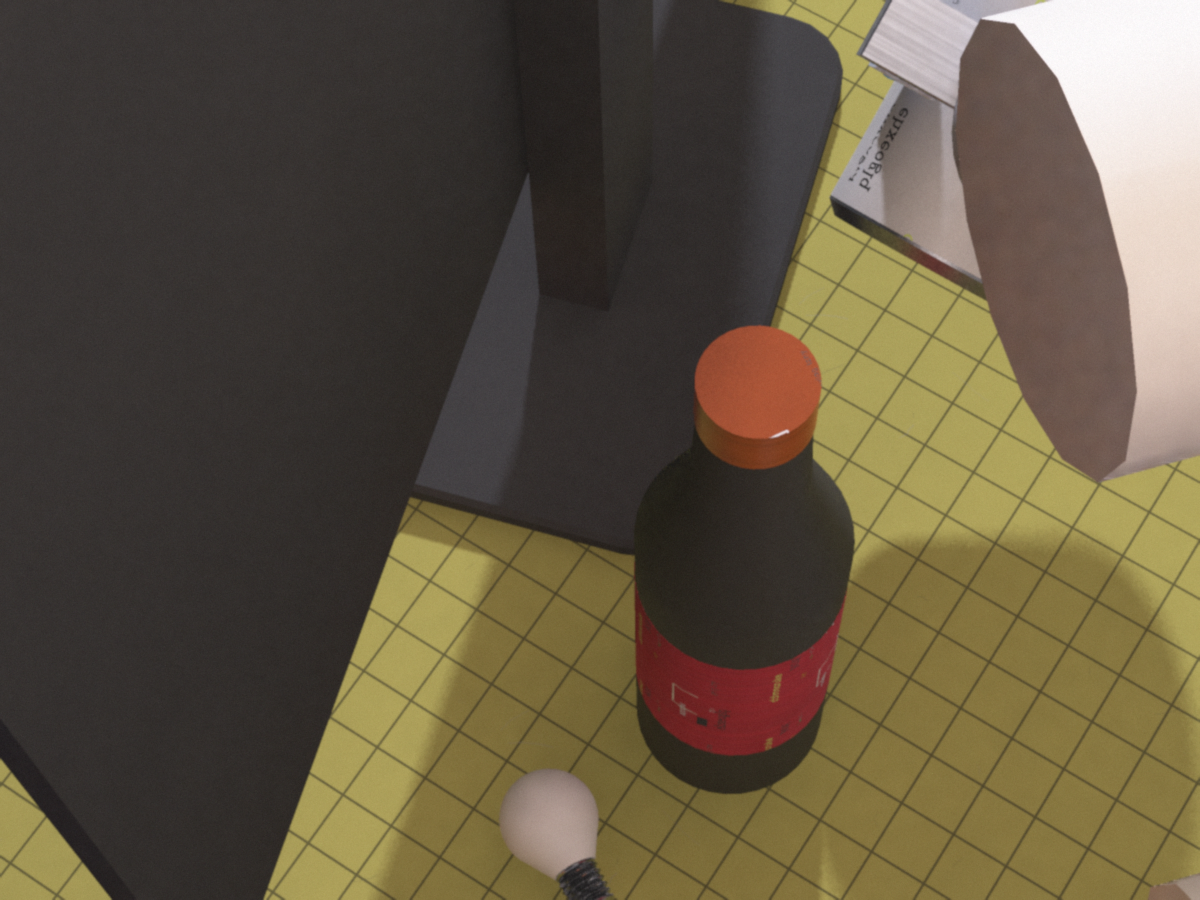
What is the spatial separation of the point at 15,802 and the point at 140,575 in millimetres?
307

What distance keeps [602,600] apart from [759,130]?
18.5cm

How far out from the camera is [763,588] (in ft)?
2.04

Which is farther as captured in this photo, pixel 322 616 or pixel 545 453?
pixel 545 453

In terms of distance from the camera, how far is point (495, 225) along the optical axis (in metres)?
0.74

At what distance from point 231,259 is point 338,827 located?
312 mm

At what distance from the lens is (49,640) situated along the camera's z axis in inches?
17.49

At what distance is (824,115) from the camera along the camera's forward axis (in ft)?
2.82

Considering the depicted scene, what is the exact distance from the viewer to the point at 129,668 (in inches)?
19.49

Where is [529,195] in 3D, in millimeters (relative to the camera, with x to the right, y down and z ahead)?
(-25, -90, 847)

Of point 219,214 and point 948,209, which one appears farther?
point 948,209

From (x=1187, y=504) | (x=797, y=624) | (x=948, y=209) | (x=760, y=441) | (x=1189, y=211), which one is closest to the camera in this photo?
(x=1189, y=211)

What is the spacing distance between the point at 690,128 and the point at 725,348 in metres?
0.30

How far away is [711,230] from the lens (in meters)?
0.84

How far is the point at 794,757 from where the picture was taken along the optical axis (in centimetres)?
75.2

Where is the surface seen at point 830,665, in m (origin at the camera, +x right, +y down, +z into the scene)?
(0.068, 0.064, 0.707)

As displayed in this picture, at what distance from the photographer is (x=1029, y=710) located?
2.534 feet

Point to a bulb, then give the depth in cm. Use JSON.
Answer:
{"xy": [555, 831], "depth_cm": 72.9}
